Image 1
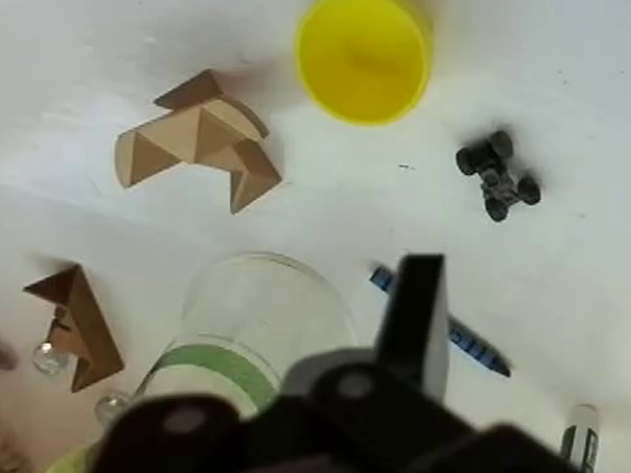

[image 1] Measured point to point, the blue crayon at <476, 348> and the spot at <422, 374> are 0.36 m apart.
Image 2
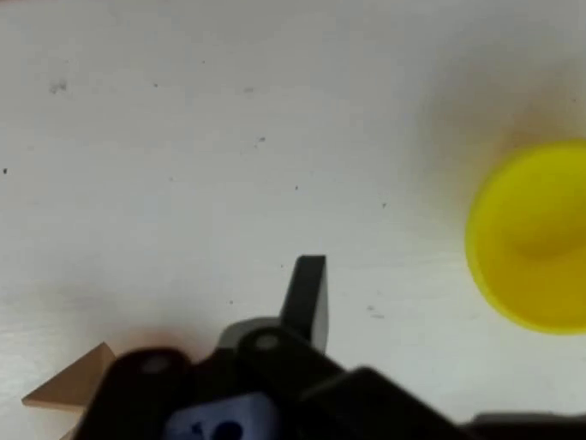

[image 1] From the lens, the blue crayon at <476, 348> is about 0.48 m away.
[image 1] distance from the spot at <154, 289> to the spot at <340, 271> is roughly 0.11 m
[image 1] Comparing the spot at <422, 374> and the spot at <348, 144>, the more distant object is the spot at <348, 144>.
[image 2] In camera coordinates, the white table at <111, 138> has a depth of 0.23 m.
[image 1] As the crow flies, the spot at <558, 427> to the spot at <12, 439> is 0.33 m.
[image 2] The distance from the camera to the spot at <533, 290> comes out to 0.19 m.
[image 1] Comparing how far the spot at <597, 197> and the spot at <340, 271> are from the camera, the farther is the spot at <340, 271>.
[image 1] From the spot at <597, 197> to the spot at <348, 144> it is 0.12 m.
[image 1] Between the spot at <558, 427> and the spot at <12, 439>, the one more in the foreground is the spot at <558, 427>.
